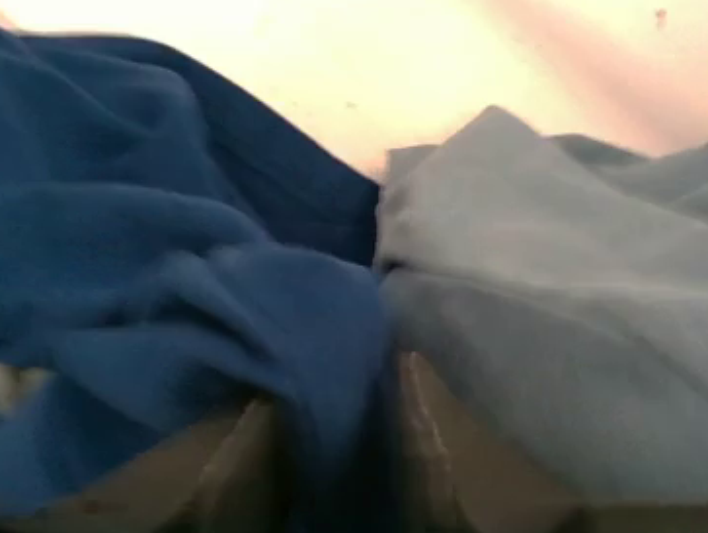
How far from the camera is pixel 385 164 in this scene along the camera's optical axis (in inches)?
13.03

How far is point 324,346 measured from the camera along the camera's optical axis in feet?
0.460

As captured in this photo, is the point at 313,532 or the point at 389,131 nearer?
the point at 313,532

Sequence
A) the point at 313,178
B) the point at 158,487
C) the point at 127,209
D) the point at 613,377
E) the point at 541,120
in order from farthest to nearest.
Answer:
the point at 541,120, the point at 313,178, the point at 127,209, the point at 613,377, the point at 158,487

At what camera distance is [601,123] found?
1.153ft

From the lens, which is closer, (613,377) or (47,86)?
(613,377)

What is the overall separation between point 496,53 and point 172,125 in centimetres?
15.3

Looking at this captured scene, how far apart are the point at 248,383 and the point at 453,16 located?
0.896 feet

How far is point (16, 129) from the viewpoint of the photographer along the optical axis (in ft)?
0.877

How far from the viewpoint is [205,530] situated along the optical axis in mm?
71

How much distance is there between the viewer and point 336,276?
6.05 inches

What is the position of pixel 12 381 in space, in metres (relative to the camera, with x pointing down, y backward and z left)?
(0.039, -0.260, 0.115)

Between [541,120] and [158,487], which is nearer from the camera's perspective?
[158,487]

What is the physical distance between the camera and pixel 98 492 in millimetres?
81

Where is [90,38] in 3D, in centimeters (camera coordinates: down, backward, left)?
(-9.4, -32.0, 10.9)

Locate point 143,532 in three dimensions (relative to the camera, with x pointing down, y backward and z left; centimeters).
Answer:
(2.3, -6.5, 1.8)

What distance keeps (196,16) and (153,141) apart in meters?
0.076

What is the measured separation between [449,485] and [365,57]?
28.5cm

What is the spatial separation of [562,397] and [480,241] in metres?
0.057

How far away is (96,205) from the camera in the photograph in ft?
0.785

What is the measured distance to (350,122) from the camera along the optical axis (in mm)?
334

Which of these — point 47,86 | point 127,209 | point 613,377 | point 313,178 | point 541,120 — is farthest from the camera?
point 541,120

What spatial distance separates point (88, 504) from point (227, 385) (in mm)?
62
